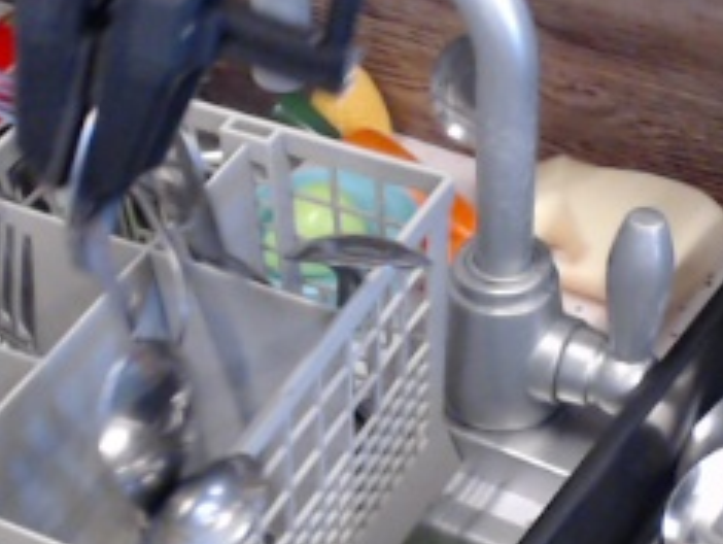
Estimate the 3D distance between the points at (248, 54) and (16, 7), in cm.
4.8
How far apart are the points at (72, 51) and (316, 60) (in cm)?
5.3
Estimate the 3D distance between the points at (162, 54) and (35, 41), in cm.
2.7
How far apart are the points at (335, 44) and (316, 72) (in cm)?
0.7
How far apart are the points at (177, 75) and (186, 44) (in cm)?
0.7
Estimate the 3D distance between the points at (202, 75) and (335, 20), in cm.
4.0
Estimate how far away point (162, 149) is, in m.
0.416
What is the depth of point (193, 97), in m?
0.409
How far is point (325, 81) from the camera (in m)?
0.386
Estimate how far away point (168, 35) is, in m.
0.379
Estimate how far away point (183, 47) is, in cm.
38.1
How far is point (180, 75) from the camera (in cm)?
38.5
